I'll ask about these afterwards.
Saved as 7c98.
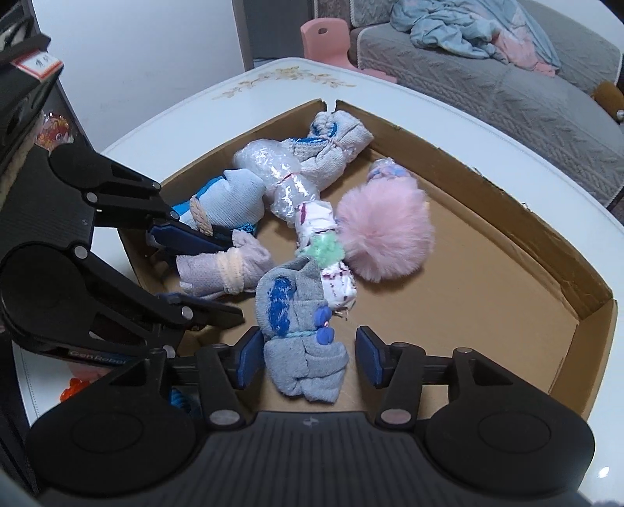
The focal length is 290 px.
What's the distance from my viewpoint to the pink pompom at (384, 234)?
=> Around 6.5 inches
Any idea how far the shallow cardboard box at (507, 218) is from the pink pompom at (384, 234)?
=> Around 4.5 inches
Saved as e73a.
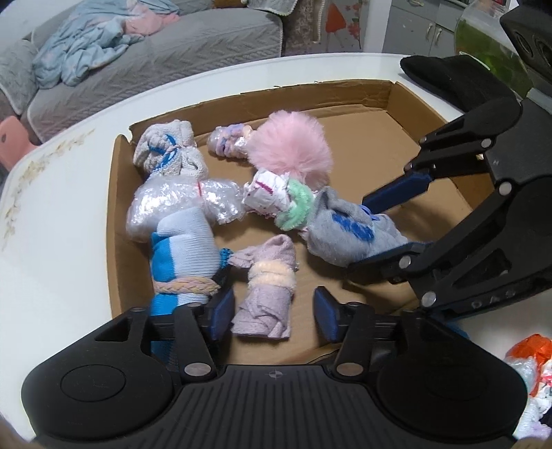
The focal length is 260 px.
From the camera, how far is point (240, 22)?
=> Around 32.0 inches
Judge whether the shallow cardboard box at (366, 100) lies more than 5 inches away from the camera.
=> Yes
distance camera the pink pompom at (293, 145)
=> Around 7.3 inches
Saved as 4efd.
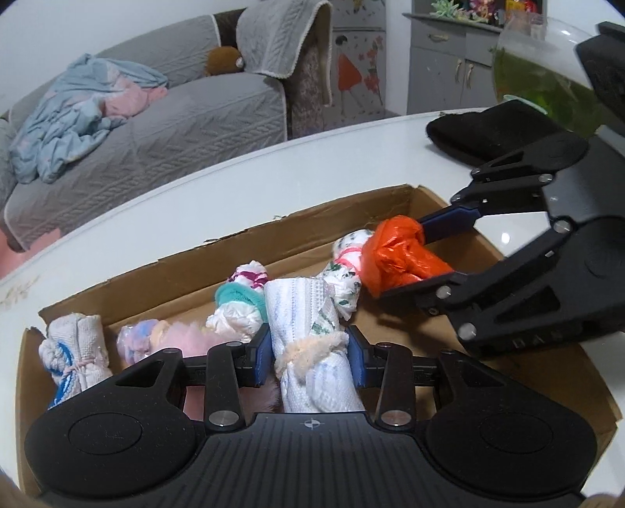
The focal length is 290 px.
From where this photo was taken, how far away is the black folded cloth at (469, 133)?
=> Around 11.8 inches
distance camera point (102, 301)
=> Around 6.8 inches
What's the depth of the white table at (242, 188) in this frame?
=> Around 12.3 inches
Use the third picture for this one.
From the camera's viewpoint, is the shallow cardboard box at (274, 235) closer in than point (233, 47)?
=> Yes
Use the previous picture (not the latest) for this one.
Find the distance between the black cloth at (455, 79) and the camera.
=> Around 12.1 inches
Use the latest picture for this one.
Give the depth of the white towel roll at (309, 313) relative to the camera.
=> Around 5.3 inches
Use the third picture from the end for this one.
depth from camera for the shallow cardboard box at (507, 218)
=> Around 7.3 inches
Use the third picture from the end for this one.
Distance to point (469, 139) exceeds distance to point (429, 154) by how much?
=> Around 3.1 inches
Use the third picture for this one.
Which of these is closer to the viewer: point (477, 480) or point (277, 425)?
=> Point (477, 480)
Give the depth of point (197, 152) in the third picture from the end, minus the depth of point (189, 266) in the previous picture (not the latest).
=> 6.6 inches
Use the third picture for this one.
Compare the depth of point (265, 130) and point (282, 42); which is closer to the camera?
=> Point (282, 42)
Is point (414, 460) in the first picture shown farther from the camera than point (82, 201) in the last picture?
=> No
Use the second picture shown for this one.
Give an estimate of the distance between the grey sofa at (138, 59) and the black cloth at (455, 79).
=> Around 40.5 inches
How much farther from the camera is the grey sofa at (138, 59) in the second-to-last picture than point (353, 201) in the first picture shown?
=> 21.6 inches
